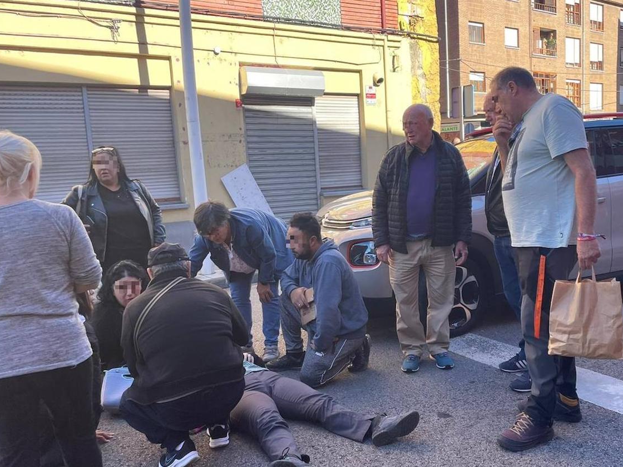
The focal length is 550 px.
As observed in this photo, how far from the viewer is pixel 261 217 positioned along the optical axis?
174 inches

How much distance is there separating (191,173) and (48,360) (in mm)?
7880

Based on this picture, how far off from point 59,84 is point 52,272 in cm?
748

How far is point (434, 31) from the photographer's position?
12.9 metres

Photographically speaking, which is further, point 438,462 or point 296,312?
point 296,312

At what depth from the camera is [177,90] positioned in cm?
952

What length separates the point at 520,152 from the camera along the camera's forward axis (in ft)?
9.47

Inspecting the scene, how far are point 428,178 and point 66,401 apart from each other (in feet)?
9.18

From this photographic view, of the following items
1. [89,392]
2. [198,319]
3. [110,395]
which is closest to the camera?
[89,392]

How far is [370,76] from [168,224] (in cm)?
554

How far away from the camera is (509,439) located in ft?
9.38

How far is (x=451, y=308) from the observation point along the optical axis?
415cm

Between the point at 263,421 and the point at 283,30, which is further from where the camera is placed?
the point at 283,30

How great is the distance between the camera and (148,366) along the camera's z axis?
8.99ft

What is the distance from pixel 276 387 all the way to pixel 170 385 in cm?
78

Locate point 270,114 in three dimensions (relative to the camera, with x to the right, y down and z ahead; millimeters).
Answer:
(-800, -2326, 10690)

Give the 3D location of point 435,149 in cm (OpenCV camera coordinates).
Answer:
(92, -62, 405)

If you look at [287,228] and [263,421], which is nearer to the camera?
[263,421]

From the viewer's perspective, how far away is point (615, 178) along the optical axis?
15.9 feet

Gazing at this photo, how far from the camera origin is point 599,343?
8.40 ft

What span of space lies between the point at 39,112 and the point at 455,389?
766 cm

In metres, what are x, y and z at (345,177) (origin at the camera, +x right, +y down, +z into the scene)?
(0.73, -1.23, 11.86)

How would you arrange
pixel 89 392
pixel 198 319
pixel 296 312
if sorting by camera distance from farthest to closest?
pixel 296 312, pixel 198 319, pixel 89 392
